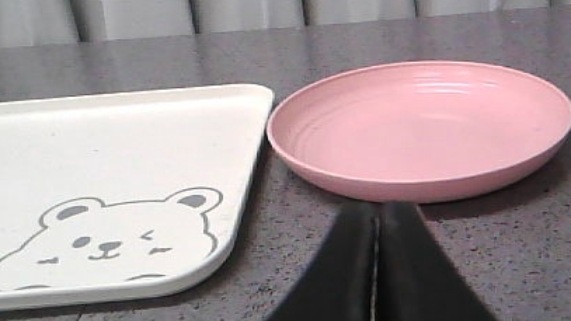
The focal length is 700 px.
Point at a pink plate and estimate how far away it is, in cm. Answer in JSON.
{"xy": [424, 131], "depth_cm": 48.1}
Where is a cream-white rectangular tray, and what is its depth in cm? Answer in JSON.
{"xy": [87, 199], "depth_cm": 42.6}
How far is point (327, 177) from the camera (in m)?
0.38
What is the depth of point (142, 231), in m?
0.39
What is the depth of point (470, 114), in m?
0.50
